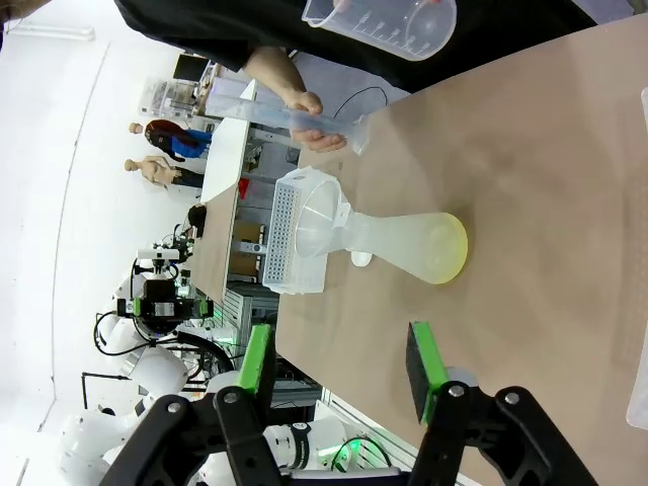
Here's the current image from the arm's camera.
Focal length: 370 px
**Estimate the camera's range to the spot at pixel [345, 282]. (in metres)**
Close to 0.742 metres.

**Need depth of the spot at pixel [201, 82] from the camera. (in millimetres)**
About 3552 millimetres from the camera.

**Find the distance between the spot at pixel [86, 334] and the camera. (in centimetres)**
Estimated at 327.3 centimetres.

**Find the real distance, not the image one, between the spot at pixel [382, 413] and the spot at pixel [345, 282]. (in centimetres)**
It's about 27.1 centimetres.

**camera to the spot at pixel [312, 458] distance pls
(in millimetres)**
Around 807 millimetres.

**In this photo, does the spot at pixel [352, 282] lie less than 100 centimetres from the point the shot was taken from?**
yes

